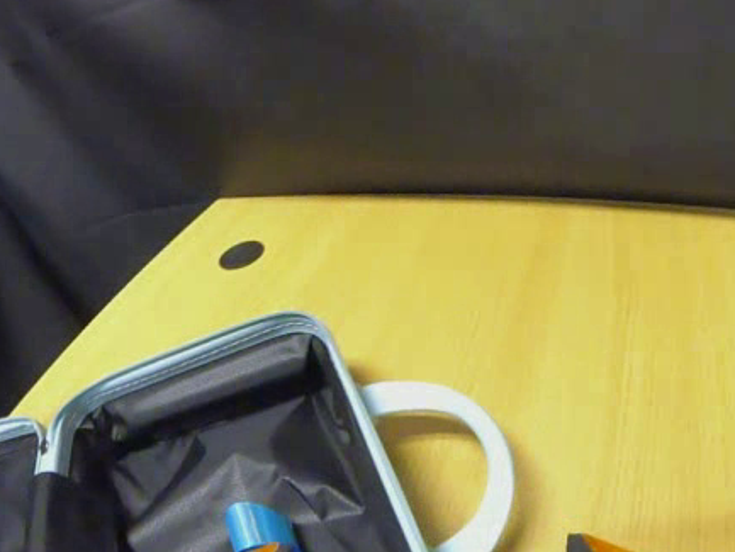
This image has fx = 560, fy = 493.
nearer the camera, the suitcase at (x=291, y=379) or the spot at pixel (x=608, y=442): the spot at pixel (x=608, y=442)
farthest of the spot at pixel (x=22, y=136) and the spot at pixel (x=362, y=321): the spot at pixel (x=22, y=136)
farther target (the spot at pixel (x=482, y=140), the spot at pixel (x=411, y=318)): the spot at pixel (x=482, y=140)
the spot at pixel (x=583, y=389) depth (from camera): 15 inches
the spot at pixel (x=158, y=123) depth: 27 inches
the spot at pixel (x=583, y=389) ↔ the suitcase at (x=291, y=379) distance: 9 inches
